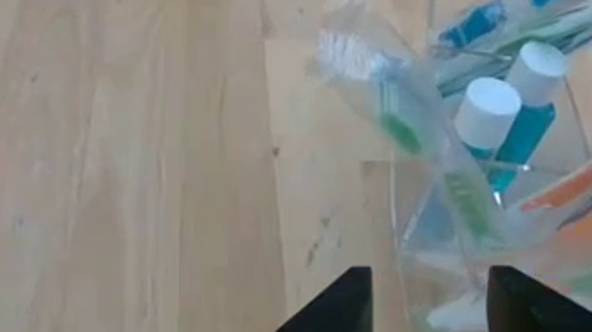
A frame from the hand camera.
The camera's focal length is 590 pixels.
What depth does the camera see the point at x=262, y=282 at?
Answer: ~10.7 in
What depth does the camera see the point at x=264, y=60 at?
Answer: ~14.3 in
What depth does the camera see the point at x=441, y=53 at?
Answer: ~10.6 in
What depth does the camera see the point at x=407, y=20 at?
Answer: ~15.9 in
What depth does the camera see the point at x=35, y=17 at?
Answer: ~14.3 in
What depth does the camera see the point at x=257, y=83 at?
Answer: ~13.8 in
